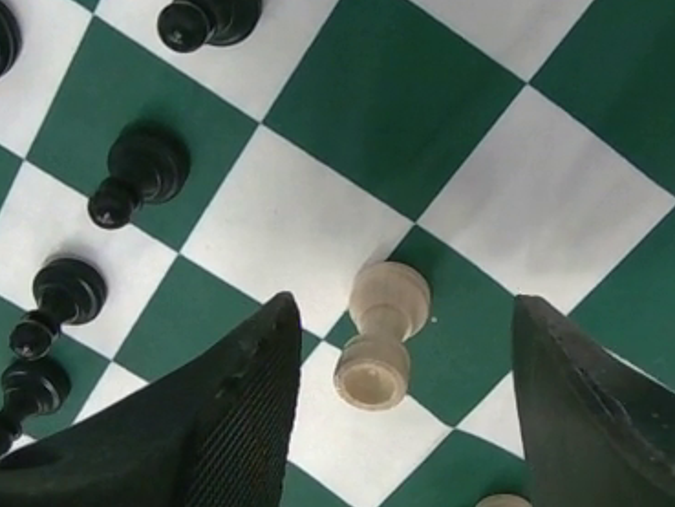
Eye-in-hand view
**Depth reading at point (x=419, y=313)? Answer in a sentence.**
The range from the camera to point (x=419, y=313) is 164 mm.

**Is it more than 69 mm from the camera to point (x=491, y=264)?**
Yes.

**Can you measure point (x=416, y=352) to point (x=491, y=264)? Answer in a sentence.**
Taking depth into account, point (x=416, y=352) and point (x=491, y=264) are 28 mm apart.

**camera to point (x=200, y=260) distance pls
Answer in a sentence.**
The z-distance from the camera to point (x=200, y=260) is 175 mm.

